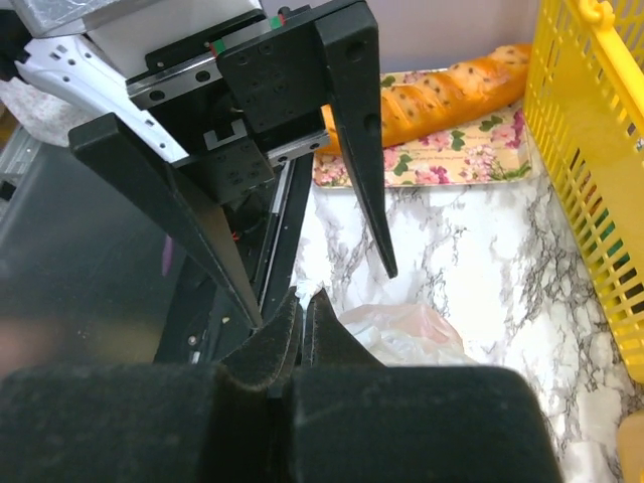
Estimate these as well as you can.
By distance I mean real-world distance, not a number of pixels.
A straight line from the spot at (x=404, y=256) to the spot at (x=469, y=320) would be 11.2 centimetres long.
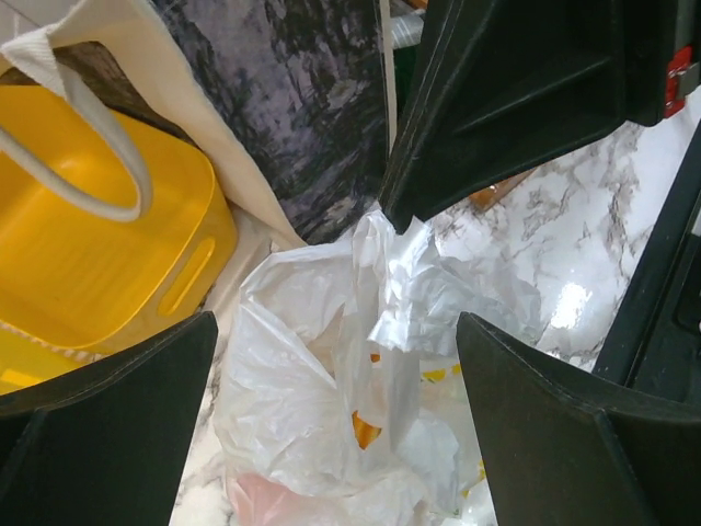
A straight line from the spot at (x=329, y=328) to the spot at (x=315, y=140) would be 17.5 centimetres long.
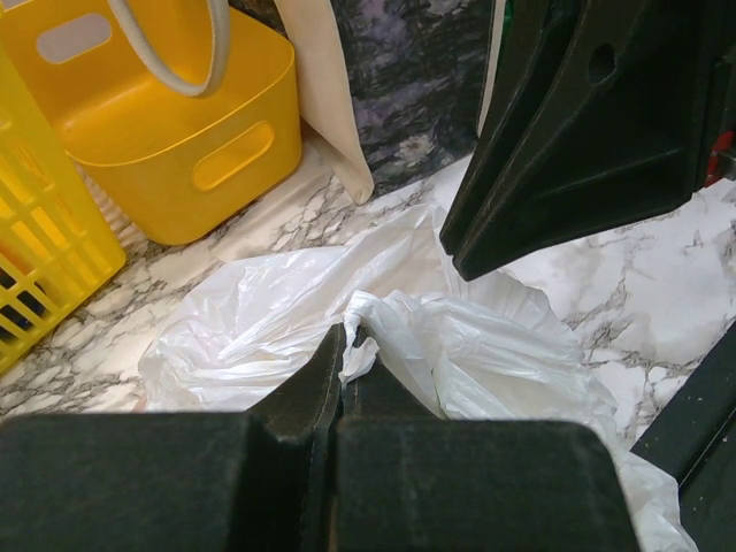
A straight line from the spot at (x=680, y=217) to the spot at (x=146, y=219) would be 47.9 centimetres long.
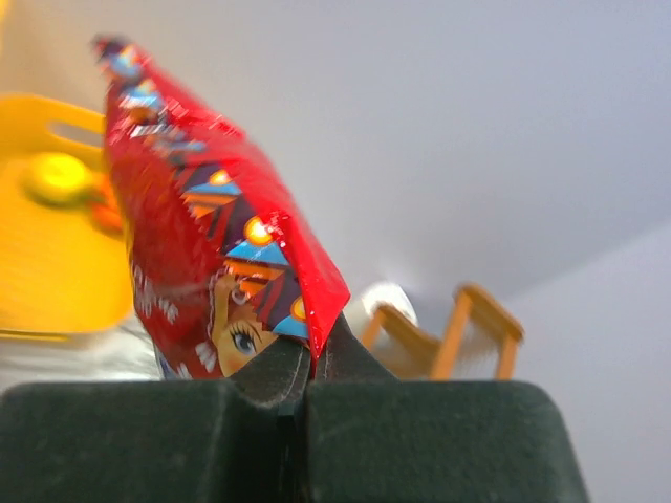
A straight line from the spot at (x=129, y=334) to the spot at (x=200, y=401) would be 61.0 centimetres long.
